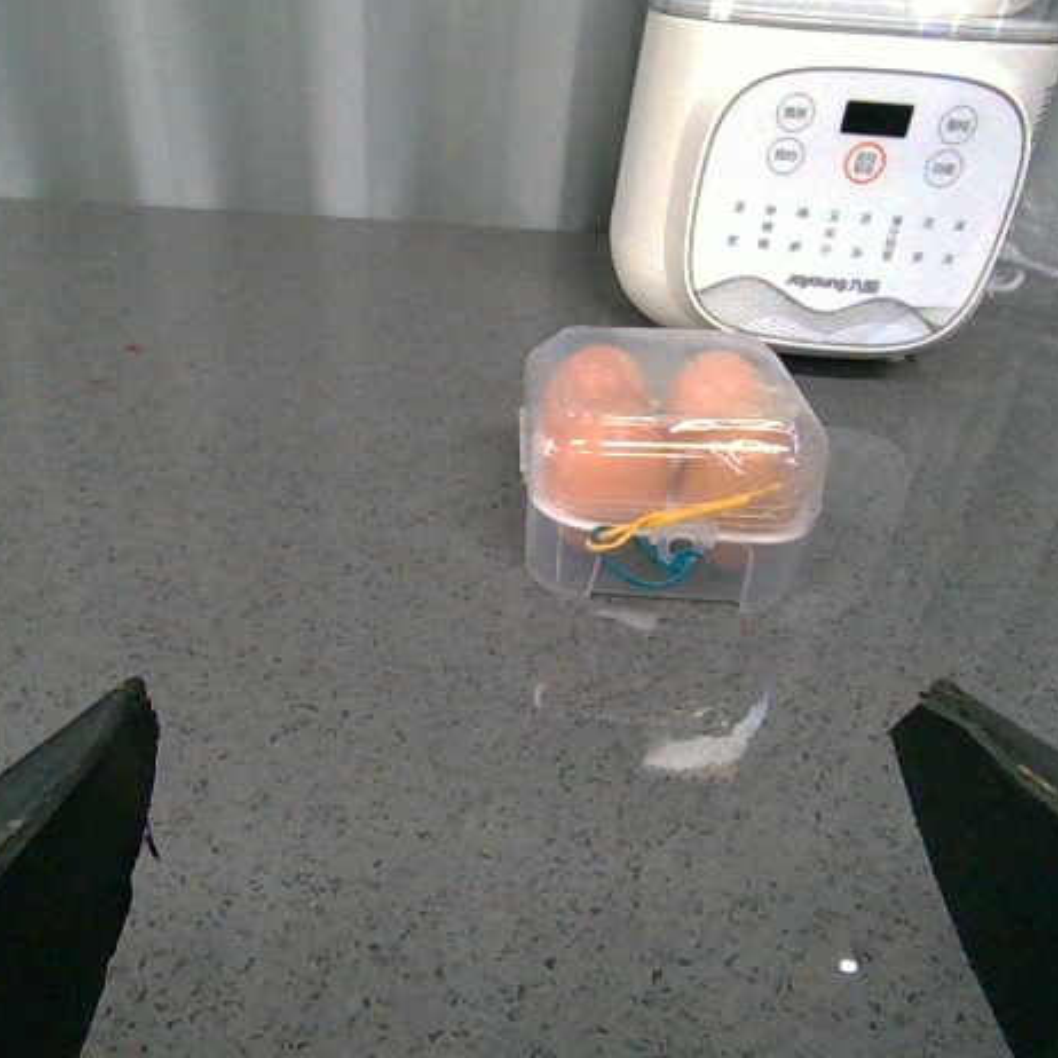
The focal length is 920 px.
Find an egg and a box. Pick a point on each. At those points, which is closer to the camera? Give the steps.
Egg: at (601, 381), depth: about 32.9 cm
Box: at (672, 445), depth: about 29.5 cm
Compare the depths: 29.5 < 32.9
Closer: box
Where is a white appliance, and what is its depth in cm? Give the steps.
Position in the image: (837, 117)
Edge pixels: (632, 100), (1024, 170)
Span in pixels = sqrt((1024 - 632)^2 + (170 - 100)^2) = 398 px
Actual span: about 19.3 cm
Depth = focal length * actual span / span in pixels = 920 * 19.3 / 398 = 44.6 cm
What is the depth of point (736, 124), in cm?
42.6
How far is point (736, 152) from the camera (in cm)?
43.2
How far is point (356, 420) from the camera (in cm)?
42.5
